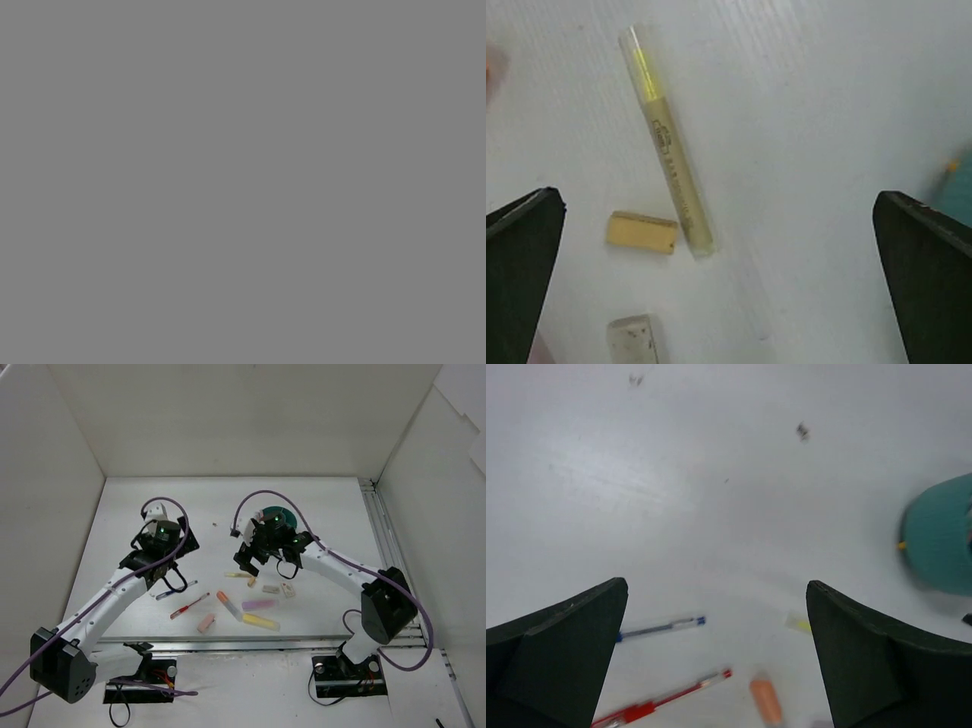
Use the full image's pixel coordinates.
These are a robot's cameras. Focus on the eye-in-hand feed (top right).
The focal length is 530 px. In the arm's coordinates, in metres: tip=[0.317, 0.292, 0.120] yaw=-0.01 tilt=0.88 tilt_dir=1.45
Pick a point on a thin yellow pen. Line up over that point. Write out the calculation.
Thin yellow pen: pixel (666, 143)
Spot straight below the gripper: (690, 172)
Offset right in the picture ≈ -0.012 m
Offset up in the picture ≈ 0.015 m
Picture right, in the arm's axes = (cos(yaw), sin(yaw)) = (cos(-0.01), sin(-0.01)) = (1.000, -0.010)
Picture up, in the arm's axes = (-sin(yaw), cos(yaw)) = (0.010, 1.000)
Move = offset right × picture right + offset up × picture up = -0.012 × (1.000, -0.010) + 0.015 × (0.010, 1.000) = (-0.012, 0.015) m
Goal = tip + move = (0.317, 0.292) + (-0.012, 0.015) = (0.305, 0.307) m
Length of the move = √((-0.012)² + 0.015²) = 0.019 m
Already lined up (within 0.02 m)? 0.019 < 0.02, so yes
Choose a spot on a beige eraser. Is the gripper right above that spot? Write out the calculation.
Beige eraser: pixel (642, 233)
Spot straight below the gripper: (690, 172)
Offset right in the picture ≈ -0.024 m
Offset up in the picture ≈ -0.026 m
Picture right, in the arm's axes = (cos(yaw), sin(yaw)) = (cos(-0.01), sin(-0.01)) = (1.000, -0.010)
Picture up, in the arm's axes = (-sin(yaw), cos(yaw)) = (0.010, 1.000)
Move = offset right × picture right + offset up × picture up = -0.024 × (1.000, -0.010) + (-0.026) × (0.010, 1.000) = (-0.024, -0.026) m
Goal = tip + move = (0.317, 0.292) + (-0.024, -0.026) = (0.293, 0.266) m
Length of the move = √((-0.024)² + (-0.026)²) = 0.035 m
Lined up (within 0.02 m)? 0.035 ≥ 0.02, so no
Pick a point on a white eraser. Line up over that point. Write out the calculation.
White eraser: pixel (639, 352)
Spot straight below the gripper: (690, 172)
Offset right in the picture ≈ -0.026 m
Offset up in the picture ≈ -0.087 m
Picture right, in the arm's axes = (cos(yaw), sin(yaw)) = (cos(-0.01), sin(-0.01)) = (1.000, -0.010)
Picture up, in the arm's axes = (-sin(yaw), cos(yaw)) = (0.010, 1.000)
Move = offset right × picture right + offset up × picture up = -0.026 × (1.000, -0.010) + (-0.087) × (0.010, 1.000) = (-0.027, -0.087) m
Goal = tip + move = (0.317, 0.292) + (-0.027, -0.087) = (0.290, 0.205) m
Length of the move = √((-0.027)² + (-0.087)²) = 0.091 m
Already lined up (within 0.02 m)? 0.091 ≥ 0.02, so no
